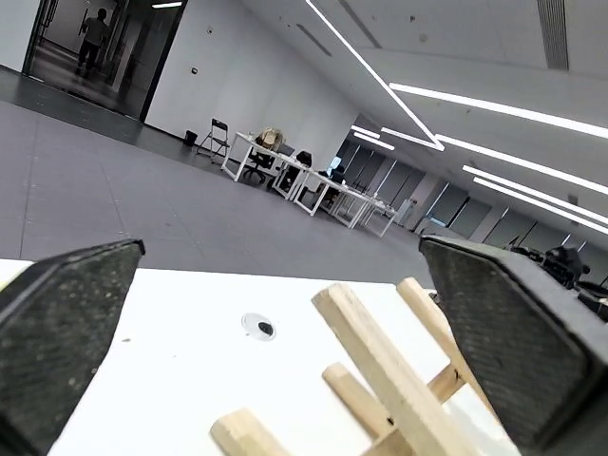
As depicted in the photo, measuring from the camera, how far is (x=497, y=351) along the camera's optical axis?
6.3cm

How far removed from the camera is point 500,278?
0.203 ft

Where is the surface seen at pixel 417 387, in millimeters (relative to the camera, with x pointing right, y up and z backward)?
(67, -83, -159)

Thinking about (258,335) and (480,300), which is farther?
(258,335)

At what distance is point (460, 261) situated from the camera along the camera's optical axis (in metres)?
0.076

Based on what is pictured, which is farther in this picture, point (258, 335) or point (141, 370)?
point (258, 335)

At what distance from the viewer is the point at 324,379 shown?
40.8 cm

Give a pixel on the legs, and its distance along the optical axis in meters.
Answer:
(380, 361), 0.161 meters

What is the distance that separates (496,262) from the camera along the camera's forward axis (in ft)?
0.212

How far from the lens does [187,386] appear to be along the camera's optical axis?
0.303m

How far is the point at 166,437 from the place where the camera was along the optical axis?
25.0 cm

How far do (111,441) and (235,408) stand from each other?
0.374 feet

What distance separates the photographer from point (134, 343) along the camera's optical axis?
1.044 ft

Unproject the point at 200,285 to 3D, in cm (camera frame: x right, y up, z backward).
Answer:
(-15.7, -8.2, -47.2)

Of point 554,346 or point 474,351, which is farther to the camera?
point 474,351

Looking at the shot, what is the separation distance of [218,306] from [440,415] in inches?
13.85

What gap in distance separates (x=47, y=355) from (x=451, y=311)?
9.5cm

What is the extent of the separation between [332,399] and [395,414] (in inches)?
9.88
